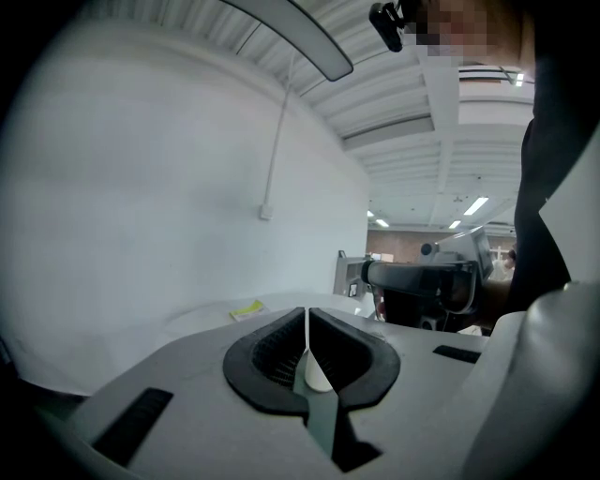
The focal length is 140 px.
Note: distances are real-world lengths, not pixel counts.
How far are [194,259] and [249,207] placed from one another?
0.442 meters

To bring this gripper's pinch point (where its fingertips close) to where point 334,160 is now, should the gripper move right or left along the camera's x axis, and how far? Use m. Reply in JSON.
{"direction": "right", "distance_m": 0.362}

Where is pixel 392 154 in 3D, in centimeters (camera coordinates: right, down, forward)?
(132.9, -127.4, 169.8)

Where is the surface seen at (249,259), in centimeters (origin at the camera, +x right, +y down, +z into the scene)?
(-33.8, 12.3, 87.7)

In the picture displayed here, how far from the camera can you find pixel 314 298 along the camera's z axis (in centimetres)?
103.2

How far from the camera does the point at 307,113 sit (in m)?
1.129

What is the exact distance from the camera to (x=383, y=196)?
126.35 inches

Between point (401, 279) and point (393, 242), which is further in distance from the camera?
point (393, 242)

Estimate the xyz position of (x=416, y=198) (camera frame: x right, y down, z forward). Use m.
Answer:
(2.804, -1.032, 2.850)

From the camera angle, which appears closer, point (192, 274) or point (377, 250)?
point (192, 274)

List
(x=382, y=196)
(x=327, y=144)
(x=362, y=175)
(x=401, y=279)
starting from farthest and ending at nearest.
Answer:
(x=382, y=196), (x=362, y=175), (x=327, y=144), (x=401, y=279)

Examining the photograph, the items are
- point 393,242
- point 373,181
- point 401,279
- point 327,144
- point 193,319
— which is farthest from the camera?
point 393,242

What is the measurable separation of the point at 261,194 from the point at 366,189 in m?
1.997

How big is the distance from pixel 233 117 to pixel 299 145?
1.924 feet

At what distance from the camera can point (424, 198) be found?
8.997 feet

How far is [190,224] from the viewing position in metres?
0.617

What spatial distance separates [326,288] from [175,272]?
139.1 centimetres

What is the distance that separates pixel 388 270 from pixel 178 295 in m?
0.899

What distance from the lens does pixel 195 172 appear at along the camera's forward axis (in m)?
0.601

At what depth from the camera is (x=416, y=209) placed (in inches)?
138.56

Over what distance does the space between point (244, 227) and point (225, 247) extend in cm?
16.5

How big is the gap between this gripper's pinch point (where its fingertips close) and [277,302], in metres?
0.873

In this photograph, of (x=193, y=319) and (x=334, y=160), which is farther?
(x=334, y=160)

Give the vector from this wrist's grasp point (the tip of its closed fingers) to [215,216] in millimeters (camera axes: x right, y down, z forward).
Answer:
(-489, -187, 595)

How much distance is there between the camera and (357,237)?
2060 millimetres

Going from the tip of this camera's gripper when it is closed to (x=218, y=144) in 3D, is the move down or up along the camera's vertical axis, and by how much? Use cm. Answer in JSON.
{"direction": "up", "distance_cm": 60.8}

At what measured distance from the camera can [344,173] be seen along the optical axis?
1.674 metres
